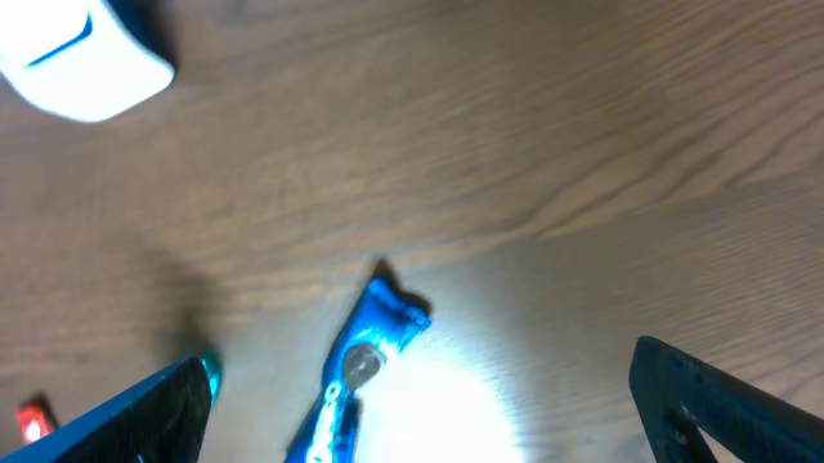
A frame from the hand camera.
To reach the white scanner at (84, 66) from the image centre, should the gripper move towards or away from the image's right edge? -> away from
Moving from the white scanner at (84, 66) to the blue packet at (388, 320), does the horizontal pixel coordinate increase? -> yes
